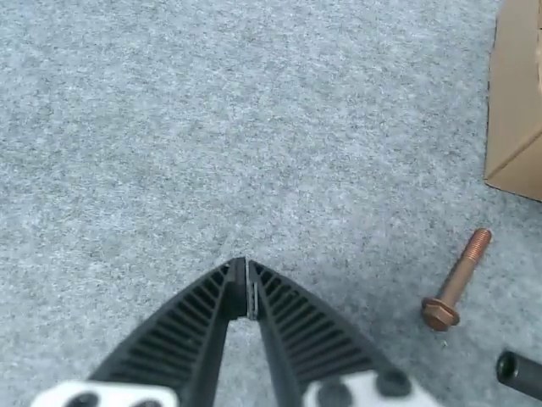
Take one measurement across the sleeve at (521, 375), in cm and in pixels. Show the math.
True size ≈ 1.8 cm
Opposite edges: (515, 389), (529, 358)
Apparent size = √((529 − 515)² + (389 − 358)²) = 34 px
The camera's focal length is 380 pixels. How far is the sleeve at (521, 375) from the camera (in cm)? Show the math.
Depth = focal length × true size / apparent size = 380 × 1.8 / 34 = 20.1 cm
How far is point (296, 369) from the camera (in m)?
0.083
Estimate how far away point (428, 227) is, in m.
0.247
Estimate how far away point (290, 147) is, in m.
0.265
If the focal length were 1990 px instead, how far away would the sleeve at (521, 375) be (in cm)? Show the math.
Depth = focal length × true size / apparent size = 1990 × 1.8 / 34 = 105.4 cm
